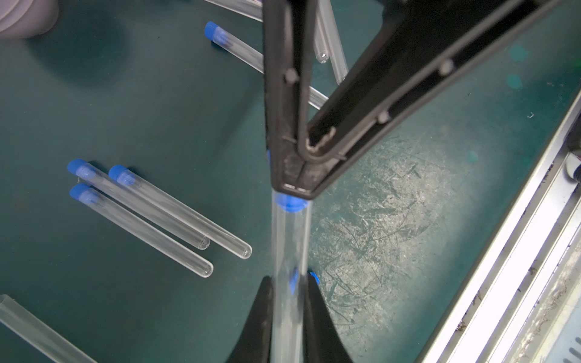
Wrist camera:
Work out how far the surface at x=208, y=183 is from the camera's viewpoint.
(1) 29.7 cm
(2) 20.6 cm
2
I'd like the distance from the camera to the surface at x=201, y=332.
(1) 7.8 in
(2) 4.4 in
1
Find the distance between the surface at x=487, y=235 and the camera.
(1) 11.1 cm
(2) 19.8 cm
2
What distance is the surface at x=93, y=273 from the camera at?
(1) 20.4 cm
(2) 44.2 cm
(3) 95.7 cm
1
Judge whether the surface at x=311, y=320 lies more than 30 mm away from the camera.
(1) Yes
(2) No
1
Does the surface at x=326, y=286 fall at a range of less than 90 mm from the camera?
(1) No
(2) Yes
1
